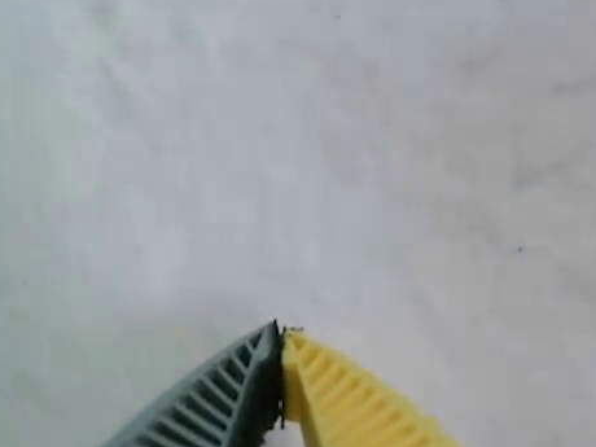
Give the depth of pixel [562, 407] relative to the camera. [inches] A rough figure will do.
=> about 5 inches
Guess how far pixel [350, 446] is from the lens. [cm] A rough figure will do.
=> about 9 centimetres
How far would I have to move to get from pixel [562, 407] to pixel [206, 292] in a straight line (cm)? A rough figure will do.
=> about 9 centimetres
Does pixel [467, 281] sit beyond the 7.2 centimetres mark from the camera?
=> yes
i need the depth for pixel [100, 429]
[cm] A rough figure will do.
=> about 14 centimetres
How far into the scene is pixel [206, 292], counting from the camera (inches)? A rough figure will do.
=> about 6 inches
